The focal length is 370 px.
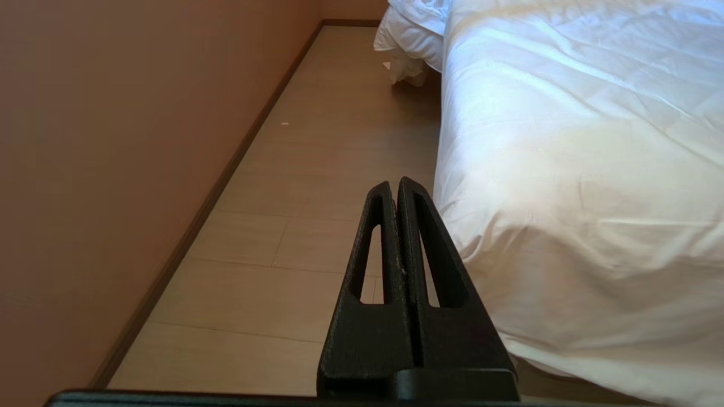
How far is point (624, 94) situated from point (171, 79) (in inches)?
40.16

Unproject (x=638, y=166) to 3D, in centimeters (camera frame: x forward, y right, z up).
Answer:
(42.1, 31.9, 4.9)

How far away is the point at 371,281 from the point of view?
101.1 cm

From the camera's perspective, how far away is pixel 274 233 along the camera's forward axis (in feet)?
3.75

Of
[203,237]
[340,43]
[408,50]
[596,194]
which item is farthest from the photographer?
[340,43]

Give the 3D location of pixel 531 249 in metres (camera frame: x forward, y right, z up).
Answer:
(0.423, 0.195, -0.047)

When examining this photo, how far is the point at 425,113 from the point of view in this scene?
5.325 feet

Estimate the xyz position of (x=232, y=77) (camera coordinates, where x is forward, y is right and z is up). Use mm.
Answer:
(1306, -468, 468)

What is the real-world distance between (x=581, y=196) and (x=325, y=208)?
2.922ft

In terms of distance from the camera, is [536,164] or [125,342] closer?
[536,164]

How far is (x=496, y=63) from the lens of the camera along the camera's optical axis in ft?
2.07

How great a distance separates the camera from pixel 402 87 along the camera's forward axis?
1810 mm

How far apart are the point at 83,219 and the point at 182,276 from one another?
1.115ft

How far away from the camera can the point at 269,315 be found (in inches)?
36.98

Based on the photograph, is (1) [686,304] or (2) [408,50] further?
(2) [408,50]

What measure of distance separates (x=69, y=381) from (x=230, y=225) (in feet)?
1.80

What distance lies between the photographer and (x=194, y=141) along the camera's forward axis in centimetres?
110.7

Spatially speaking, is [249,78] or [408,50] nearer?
[408,50]

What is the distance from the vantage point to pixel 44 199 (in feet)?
2.16

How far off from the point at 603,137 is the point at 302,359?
2.439 feet

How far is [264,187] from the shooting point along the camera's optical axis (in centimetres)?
129.8

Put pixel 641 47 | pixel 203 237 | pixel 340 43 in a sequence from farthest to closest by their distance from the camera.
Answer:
pixel 340 43 > pixel 203 237 > pixel 641 47

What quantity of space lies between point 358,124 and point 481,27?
33.97 inches
